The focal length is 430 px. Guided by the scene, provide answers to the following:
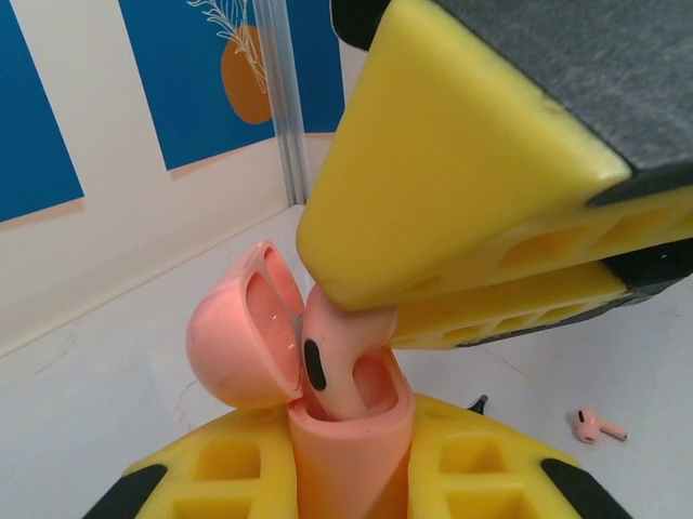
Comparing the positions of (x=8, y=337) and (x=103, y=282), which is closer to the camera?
(x=8, y=337)

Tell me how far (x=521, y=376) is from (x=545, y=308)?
292 millimetres

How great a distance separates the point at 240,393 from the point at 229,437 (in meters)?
0.012

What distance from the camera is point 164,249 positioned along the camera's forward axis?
2.090ft

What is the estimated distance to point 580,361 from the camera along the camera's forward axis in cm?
34.9

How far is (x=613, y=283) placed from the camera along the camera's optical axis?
8.4 cm

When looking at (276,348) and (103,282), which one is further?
(103,282)

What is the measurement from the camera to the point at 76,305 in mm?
537

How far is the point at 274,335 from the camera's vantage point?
7.6cm

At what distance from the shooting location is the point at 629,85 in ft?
0.135

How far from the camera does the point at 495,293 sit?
8.1 cm

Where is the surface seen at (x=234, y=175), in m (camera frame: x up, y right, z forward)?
(0.144, -0.195, 0.736)

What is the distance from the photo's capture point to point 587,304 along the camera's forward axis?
0.282 ft

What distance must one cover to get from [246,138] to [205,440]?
0.740 metres

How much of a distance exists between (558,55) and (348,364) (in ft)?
0.161

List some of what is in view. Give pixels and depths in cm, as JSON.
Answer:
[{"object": "salmon-pink charging case", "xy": [348, 443], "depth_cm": 6.1}]

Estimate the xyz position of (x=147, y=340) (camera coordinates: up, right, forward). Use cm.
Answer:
(-8.6, -21.1, 44.8)

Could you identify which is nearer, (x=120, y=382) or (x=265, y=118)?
(x=120, y=382)
